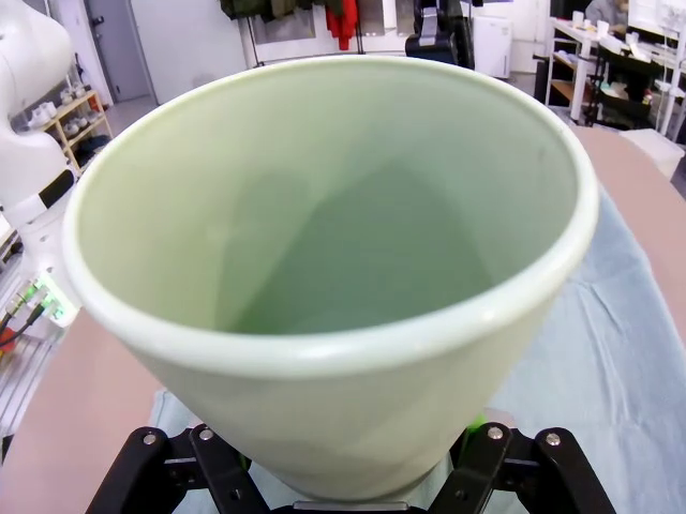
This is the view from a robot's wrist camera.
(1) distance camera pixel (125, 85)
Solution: 3.402 m.
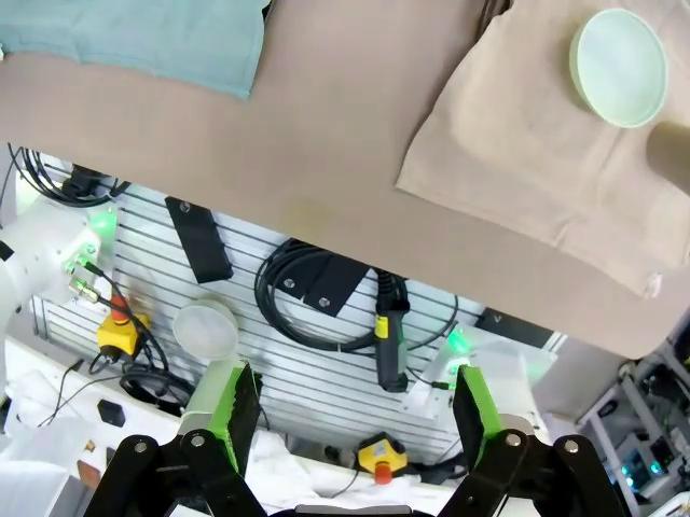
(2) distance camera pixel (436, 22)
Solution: 0.299 m.
